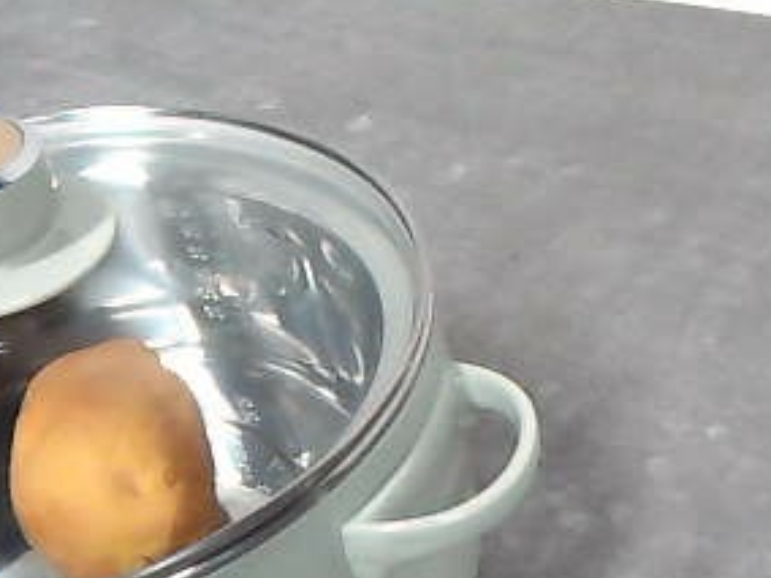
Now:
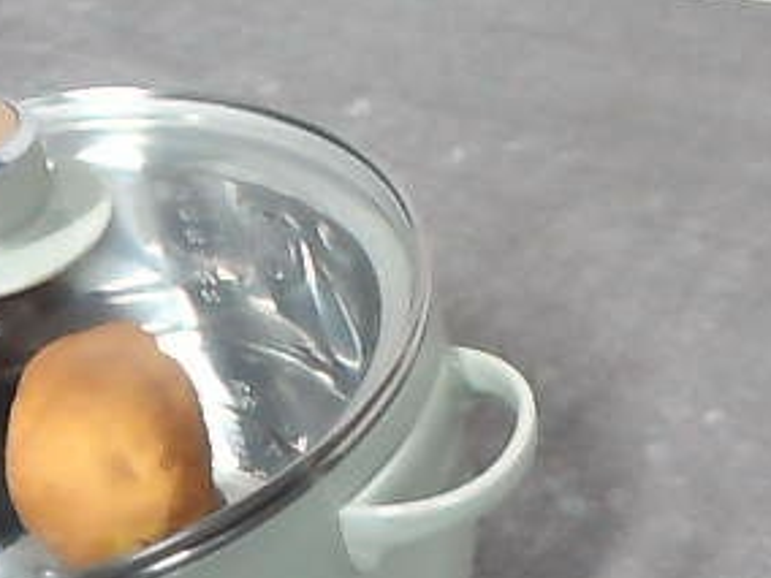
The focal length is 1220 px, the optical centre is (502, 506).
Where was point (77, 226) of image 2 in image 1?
[80, 244]
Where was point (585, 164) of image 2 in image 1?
[585, 179]
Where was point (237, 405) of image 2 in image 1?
[240, 421]
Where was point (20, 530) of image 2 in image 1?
[24, 547]
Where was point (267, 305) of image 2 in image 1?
[270, 320]
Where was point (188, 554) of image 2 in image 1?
[191, 572]
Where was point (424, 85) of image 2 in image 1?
[426, 101]
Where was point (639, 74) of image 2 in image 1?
[639, 90]
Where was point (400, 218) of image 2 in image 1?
[402, 235]
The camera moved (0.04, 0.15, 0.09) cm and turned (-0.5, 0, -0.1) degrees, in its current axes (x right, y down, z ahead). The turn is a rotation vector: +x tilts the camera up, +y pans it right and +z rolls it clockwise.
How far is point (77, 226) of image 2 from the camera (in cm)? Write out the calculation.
In image 1: (80, 244)
Lens distortion: small
Corrected for the turn = (80, 244) rotated by (0.5, 0, 0.1) degrees = (80, 232)
Parallax in y = 232 - 226 = 6 px, too small to triangulate
Depth ≈ 32.9 cm
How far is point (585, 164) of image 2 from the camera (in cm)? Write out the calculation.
In image 1: (585, 179)
Lens distortion: small
Corrected for the turn = (585, 179) rotated by (0.5, 0, 0.1) degrees = (586, 168)
Parallax in y = 168 - 164 = 4 px, too small to triangulate
Depth ≈ 64.1 cm
